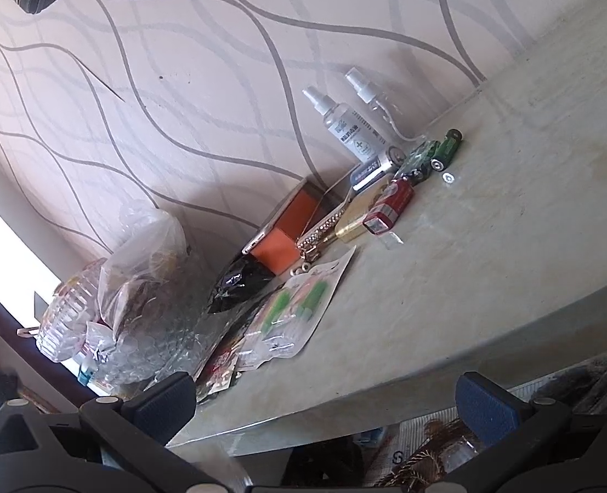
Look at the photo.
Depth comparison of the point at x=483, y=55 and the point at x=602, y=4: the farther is the point at x=483, y=55.
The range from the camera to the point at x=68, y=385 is 2030 mm.
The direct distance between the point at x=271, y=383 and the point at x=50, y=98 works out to 743 mm.
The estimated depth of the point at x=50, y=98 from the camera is 670 mm.
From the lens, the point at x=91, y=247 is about 925 mm away.
